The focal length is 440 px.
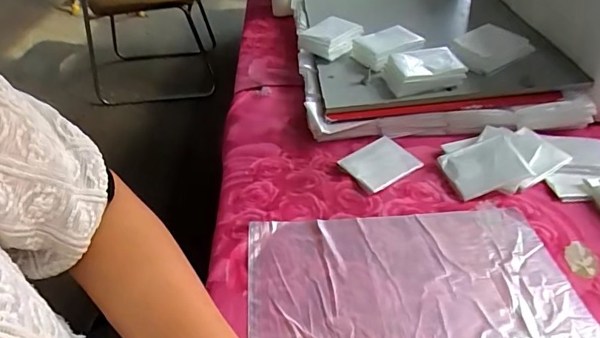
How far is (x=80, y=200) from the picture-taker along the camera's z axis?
10.80 inches

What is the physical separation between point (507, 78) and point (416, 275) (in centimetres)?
34.1

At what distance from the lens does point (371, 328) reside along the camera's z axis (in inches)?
15.28

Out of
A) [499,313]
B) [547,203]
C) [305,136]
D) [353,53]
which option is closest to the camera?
[499,313]

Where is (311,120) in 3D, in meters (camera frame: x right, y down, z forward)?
(0.014, -0.064, 0.581)

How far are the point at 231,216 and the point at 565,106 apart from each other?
425mm

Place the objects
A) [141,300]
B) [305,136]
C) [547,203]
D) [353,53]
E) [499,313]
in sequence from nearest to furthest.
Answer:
[141,300] → [499,313] → [547,203] → [305,136] → [353,53]

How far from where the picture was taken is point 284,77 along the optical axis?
2.434ft

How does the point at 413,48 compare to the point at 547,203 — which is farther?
the point at 413,48

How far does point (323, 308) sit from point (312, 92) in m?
0.326

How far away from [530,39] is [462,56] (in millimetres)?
91

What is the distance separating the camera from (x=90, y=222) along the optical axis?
0.280m

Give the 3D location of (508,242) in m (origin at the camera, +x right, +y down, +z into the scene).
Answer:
(0.208, 0.073, 0.456)

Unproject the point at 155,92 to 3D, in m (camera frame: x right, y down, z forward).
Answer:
(-0.682, -0.360, 2.015)

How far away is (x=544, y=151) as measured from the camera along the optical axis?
0.526 metres

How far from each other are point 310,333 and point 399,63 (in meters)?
0.377

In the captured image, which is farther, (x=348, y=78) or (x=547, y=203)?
(x=348, y=78)

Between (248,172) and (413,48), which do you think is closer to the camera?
(248,172)

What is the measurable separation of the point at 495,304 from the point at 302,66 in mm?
437

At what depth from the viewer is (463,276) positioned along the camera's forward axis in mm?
428

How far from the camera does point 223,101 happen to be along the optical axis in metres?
1.795

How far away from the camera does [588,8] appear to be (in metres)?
0.612

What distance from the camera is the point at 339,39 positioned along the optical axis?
0.674 meters
